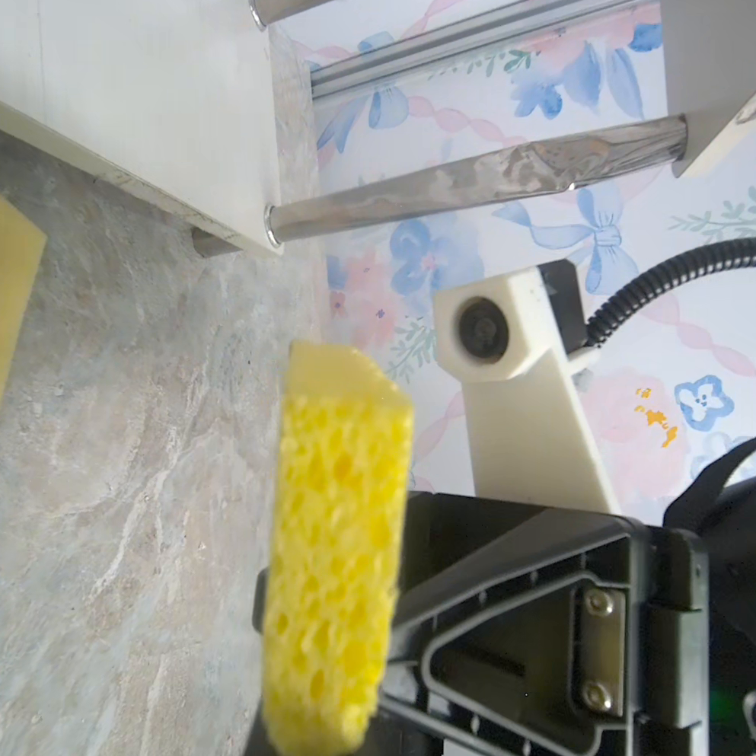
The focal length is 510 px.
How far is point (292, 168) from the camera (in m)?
0.63
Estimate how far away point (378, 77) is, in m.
0.76
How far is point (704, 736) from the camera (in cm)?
13.5
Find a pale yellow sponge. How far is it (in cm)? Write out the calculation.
Pixel: (302, 639)
Edge pixels: (272, 552), (398, 563)
Apparent span = sqrt((398 - 272)^2 + (563 - 552)^2) = 126 px
Physical span ≈ 1.7 cm
Distance from the camera = focal length * physical span / apparent span = 510 * 1.7 / 126 = 6.9 cm
